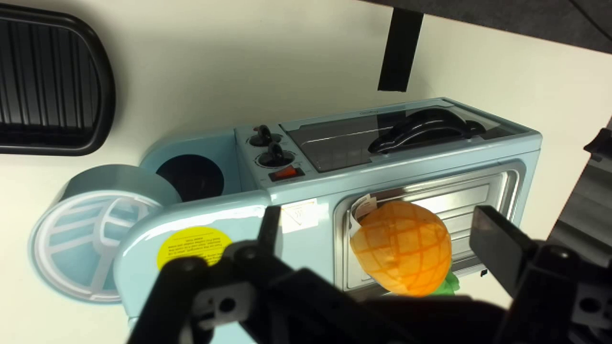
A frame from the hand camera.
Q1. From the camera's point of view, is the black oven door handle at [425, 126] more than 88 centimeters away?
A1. Nope

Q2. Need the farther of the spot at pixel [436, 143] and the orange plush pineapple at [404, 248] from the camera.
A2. spot at pixel [436, 143]

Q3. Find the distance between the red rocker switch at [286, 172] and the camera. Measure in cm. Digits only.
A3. 32.9

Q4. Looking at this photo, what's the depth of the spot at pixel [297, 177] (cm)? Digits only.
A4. 31.9

